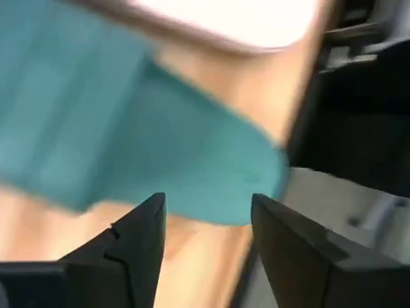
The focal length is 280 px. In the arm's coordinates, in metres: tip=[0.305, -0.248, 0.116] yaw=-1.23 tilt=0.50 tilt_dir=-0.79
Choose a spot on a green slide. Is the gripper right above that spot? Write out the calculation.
Green slide: at (164, 162)
Spot straight below the gripper: (141, 168)
Error right in the picture ≈ 0.017 m
Error up in the picture ≈ 0.003 m
Picture right, in the arm's axes = (cos(yaw), sin(yaw)) = (cos(-1.23), sin(-1.23)) = (0.334, -0.942)
Picture up, in the arm's axes = (-sin(yaw), cos(yaw)) = (0.942, 0.334)
Move = error right * picture right + error up * picture up = 0.017 * (0.334, -0.942) + 0.003 * (0.942, 0.334) = (0.009, -0.015) m
New position = tip + move = (0.305, -0.248) + (0.009, -0.015) = (0.314, -0.263) m
Distance to move = sqrt(0.009^2 + (-0.015)^2) = 0.017 m
Lined up (within 0.02 m)? 0.017 < 0.02, so yes
